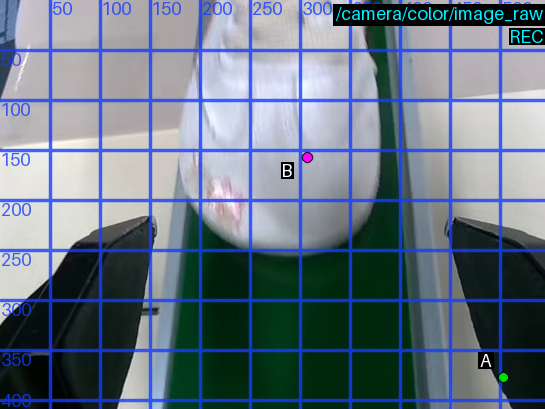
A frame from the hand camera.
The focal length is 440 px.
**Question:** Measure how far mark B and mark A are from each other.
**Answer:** 7.2 centimeters

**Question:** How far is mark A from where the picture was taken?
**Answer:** 8.1 centimeters

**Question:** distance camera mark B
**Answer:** 12.5 centimeters

